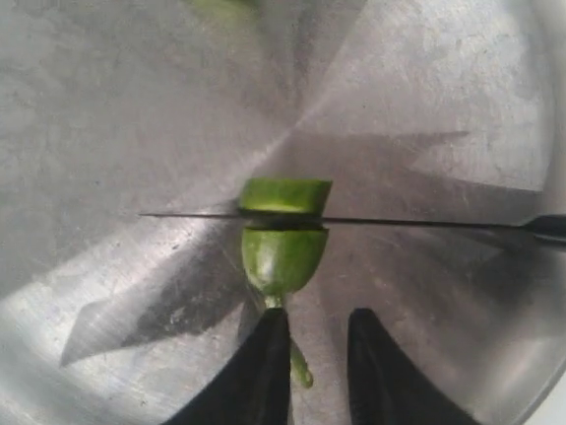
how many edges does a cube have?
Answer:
12
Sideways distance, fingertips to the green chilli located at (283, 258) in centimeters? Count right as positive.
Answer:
-0.9
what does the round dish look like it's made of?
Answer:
metal
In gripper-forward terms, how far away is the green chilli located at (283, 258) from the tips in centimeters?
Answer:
1.3
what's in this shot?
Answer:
A thin dark blade lies across a cut green chilli with its stem on, in a round shiny metal dish, with dark gripper tips at the bottom edge.
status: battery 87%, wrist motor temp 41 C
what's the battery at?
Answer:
87%
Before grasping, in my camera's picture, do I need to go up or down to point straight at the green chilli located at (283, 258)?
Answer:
up
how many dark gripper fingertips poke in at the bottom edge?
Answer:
two
